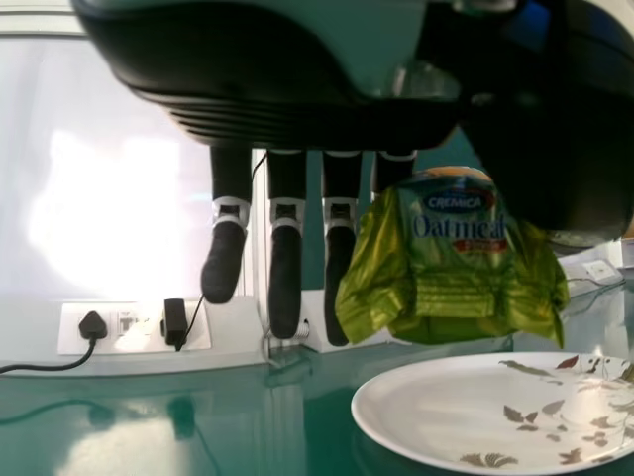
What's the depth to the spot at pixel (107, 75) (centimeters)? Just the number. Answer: 50.1
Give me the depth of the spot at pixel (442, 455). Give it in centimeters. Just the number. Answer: 19.6
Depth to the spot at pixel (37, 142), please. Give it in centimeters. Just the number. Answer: 43.1
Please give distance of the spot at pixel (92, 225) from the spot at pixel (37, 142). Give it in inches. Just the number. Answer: 5.8
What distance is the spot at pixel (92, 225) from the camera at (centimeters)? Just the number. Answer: 44.7
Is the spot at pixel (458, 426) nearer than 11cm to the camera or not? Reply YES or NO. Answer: NO
